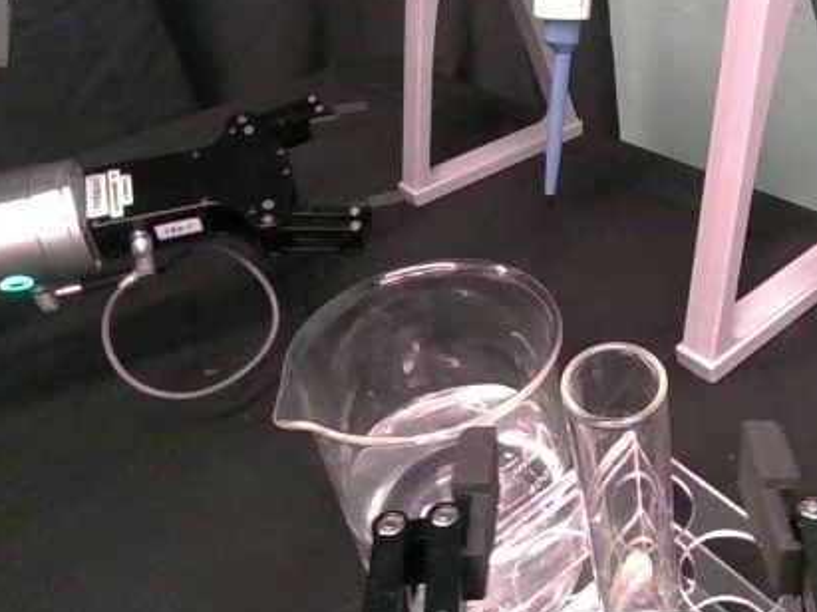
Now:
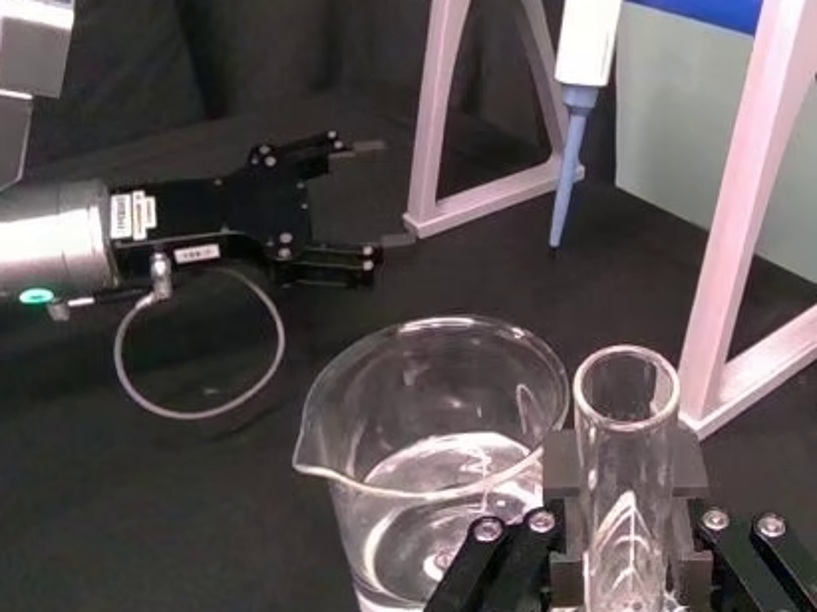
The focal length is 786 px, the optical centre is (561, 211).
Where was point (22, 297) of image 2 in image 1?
[2, 285]
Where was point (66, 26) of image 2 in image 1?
out of view
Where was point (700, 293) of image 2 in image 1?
[703, 224]
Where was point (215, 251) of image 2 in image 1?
[198, 224]
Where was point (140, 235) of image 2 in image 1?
[117, 213]
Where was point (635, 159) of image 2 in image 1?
[638, 115]
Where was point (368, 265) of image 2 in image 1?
[356, 225]
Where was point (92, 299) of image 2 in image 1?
[79, 286]
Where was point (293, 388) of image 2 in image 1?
hidden
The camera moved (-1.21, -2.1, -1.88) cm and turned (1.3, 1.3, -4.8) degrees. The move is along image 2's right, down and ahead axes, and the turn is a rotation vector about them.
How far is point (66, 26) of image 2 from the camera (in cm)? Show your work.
Match in image 1: out of view, so can't triangulate
Estimated depth ≈ 29.2 cm
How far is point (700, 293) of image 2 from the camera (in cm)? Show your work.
Match in image 1: (703, 224)
Lens distortion: small
With the camera's turn undone = (703, 224) rotated by (-1.3, -1.3, 4.8) degrees = (682, 253)
Parallax in y = 253 - 293 = -40 px
Pixels from centre = 253 - 211 = 42 px
Depth = (focal length · move down - pixels from centre · move ahead) / parallax = (786 · (-2.1) - 42 · (-1.88)) / (-40) = (-1650.6 - (-78.96)) / (-40) = -1571.64 / (-40) = 39.3 cm
